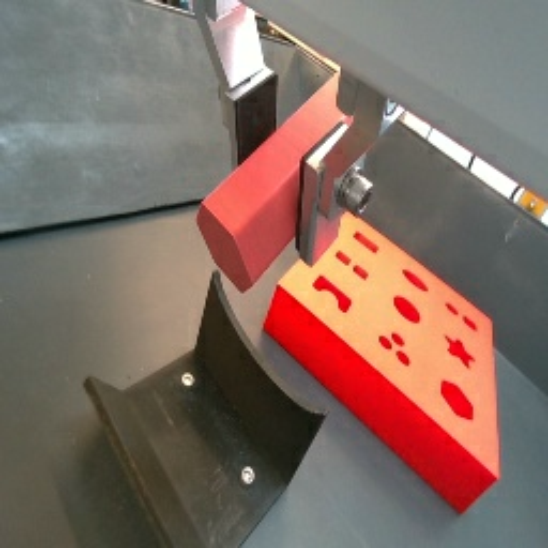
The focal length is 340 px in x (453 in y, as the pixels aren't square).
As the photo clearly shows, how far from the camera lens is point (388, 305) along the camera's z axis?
38.4cm

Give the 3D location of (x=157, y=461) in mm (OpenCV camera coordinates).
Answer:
(-77, 98, 230)

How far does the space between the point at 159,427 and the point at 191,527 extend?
0.060 metres

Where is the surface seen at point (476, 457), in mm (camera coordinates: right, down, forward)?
(178, 118, 283)

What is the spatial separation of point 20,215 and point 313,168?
1.070 ft

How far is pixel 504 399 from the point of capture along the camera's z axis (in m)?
0.444

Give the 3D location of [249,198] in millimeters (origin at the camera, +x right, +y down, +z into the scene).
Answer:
(-6, -20, 116)

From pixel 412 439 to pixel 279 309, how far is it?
15.5 centimetres

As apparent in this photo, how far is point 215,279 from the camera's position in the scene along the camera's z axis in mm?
269

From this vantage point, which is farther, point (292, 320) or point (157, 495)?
point (292, 320)

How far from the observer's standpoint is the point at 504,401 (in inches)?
17.33

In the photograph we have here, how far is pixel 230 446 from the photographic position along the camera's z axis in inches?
10.16

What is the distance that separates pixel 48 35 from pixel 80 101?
2.19 inches

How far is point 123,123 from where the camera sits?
399mm

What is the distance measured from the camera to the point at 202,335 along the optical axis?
29.4cm

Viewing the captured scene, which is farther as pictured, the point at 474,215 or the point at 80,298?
the point at 474,215

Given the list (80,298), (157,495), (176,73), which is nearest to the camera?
(157,495)

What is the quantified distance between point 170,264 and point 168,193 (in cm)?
9.3

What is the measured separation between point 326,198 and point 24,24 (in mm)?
388

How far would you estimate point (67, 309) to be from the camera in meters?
0.291

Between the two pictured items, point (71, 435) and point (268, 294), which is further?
point (268, 294)

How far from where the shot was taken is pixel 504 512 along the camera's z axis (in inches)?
12.76

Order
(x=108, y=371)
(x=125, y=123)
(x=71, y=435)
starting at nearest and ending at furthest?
(x=71, y=435) → (x=108, y=371) → (x=125, y=123)
